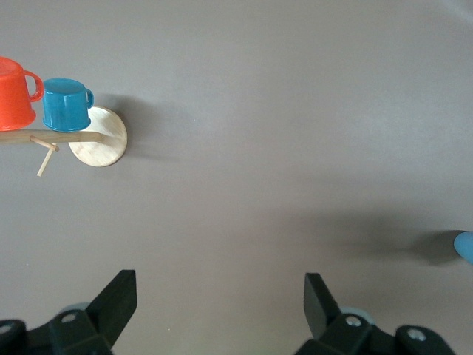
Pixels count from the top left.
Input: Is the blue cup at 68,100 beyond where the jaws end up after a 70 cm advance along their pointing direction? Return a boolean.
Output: false
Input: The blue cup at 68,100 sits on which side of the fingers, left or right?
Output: left
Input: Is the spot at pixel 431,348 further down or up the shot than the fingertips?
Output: down
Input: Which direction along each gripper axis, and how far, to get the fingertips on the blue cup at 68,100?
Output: 26.9 cm left, 16.7 cm up and 31.6 cm forward
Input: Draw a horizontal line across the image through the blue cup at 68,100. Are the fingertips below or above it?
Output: below
